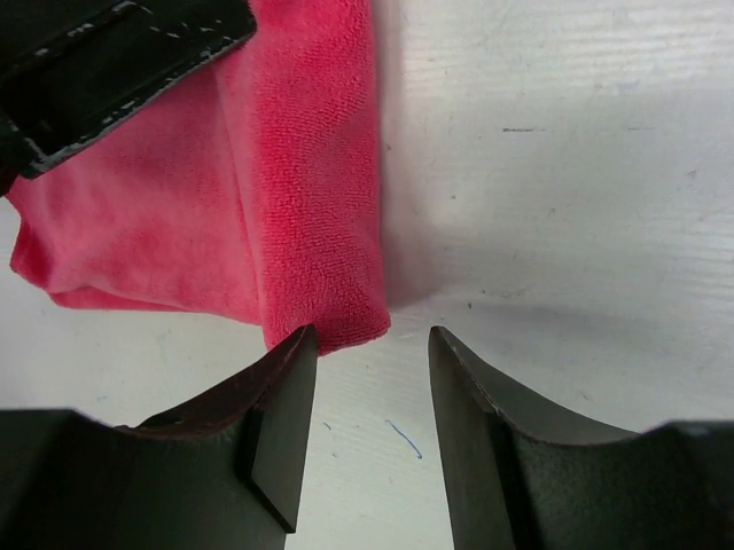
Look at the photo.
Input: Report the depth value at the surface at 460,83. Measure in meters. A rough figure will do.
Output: 0.15 meters.
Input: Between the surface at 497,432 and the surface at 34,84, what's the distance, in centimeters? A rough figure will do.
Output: 15 centimeters.
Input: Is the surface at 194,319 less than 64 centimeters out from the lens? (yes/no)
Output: Yes.
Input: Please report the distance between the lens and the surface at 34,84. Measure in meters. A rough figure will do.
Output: 0.13 meters.
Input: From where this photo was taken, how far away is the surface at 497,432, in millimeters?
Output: 67 millimeters.
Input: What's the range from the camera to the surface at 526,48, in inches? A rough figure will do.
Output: 6 inches.
